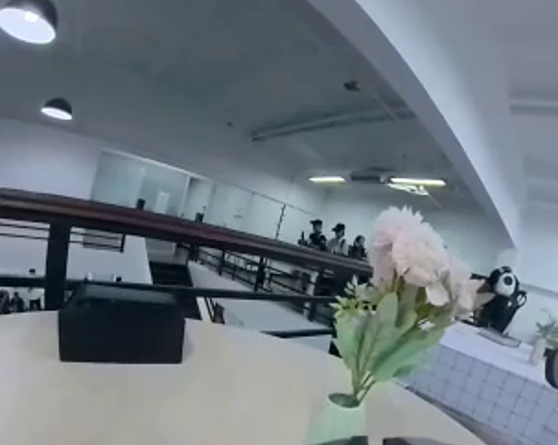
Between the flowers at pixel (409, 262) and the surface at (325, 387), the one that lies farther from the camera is the surface at (325, 387).
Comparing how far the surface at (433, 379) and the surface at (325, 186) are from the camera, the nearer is the surface at (433, 379).
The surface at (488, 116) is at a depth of 235.7 cm.
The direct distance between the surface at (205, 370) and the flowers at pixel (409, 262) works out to 42.2 cm.
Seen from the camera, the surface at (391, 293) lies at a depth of 19.3 cm.
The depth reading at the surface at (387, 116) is 394.4 cm.
